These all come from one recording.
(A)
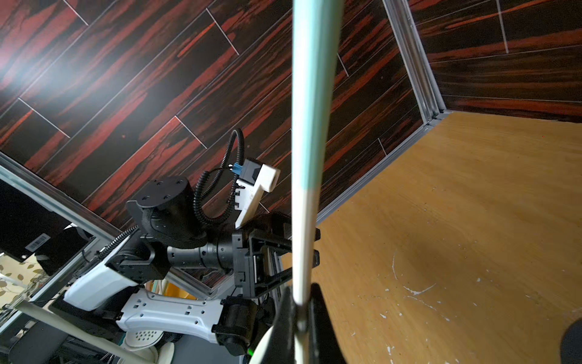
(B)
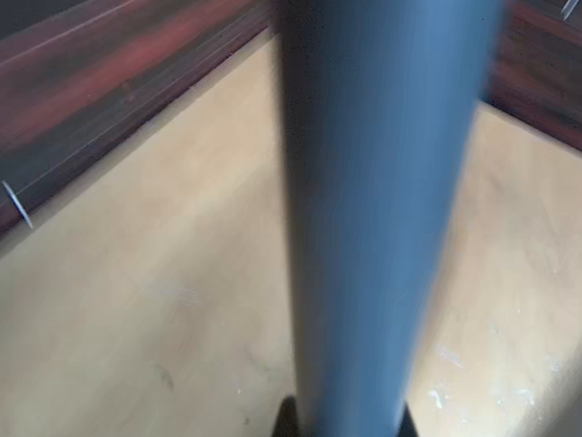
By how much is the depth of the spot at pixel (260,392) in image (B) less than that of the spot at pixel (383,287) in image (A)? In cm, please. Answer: 8.9 centimetres
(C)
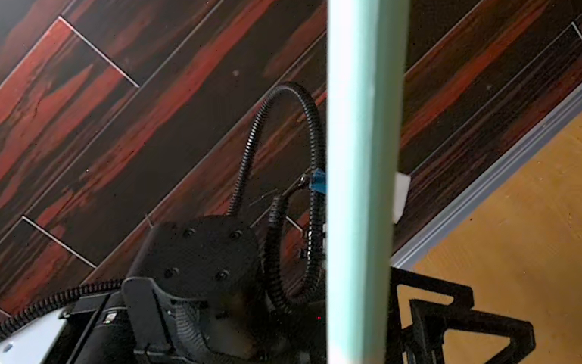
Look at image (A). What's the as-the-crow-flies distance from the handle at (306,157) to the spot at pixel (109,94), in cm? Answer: 66.5 centimetres
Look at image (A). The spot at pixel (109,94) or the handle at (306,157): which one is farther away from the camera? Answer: The spot at pixel (109,94)
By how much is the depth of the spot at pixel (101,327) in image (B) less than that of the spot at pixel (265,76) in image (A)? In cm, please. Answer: 21.8 centimetres
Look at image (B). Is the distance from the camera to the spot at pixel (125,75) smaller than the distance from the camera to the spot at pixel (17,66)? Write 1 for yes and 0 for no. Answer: 0
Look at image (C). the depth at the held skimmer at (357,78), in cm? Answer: 5.7 centimetres
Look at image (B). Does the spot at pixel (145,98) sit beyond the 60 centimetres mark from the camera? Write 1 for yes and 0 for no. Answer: 0
